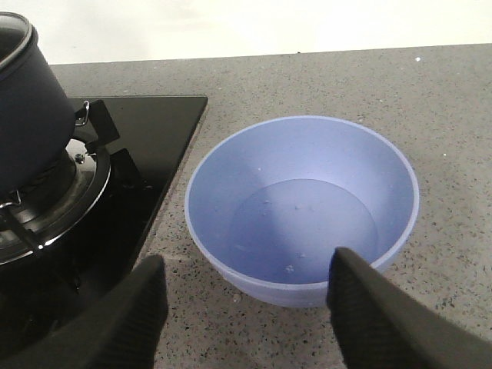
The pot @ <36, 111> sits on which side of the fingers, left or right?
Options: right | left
left
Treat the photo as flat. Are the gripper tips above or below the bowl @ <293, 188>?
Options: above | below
below
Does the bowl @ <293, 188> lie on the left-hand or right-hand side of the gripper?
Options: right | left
right
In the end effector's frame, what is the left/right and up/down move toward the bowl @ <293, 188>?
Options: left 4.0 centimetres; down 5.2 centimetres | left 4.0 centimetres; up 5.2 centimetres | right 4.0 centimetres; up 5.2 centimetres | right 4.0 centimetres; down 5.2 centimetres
right 4.0 centimetres; down 5.2 centimetres
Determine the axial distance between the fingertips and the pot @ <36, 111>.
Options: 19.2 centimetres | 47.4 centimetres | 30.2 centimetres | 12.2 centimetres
19.2 centimetres
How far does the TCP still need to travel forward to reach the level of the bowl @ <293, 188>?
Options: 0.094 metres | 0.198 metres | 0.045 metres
0.198 metres
